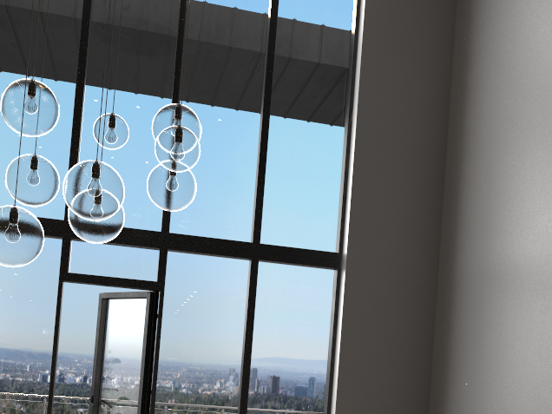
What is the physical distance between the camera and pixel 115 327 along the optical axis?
24.6ft

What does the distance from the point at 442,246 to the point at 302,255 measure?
1389 mm

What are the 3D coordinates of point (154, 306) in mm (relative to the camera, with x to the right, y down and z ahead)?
(-1131, 929, 7132)

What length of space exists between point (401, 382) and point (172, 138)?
4.73 metres

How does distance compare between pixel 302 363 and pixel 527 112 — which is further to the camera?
pixel 302 363

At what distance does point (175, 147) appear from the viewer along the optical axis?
10.5 ft

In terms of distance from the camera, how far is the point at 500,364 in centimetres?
592

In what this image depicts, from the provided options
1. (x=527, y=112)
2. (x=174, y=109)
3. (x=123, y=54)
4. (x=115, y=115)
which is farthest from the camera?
(x=123, y=54)

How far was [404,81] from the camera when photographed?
7.80 metres

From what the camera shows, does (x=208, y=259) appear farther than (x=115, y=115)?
Yes

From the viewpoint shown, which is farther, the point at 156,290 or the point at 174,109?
the point at 156,290

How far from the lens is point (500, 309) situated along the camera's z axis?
608 centimetres

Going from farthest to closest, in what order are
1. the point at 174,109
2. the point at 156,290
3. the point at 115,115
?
the point at 156,290, the point at 115,115, the point at 174,109

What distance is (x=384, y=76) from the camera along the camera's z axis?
7.77m

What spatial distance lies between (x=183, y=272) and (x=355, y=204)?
1.78m

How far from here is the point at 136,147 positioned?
292 inches

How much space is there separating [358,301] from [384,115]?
6.09 feet

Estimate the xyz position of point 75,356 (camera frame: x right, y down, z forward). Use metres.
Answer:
(-6.23, 4.60, 23.52)

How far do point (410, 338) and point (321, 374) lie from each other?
0.94 m

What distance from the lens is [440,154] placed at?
304 inches

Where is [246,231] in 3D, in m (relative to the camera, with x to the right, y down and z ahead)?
(-0.29, 0.24, 7.46)

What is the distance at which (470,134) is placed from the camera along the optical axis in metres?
7.23

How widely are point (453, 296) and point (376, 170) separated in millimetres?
1457
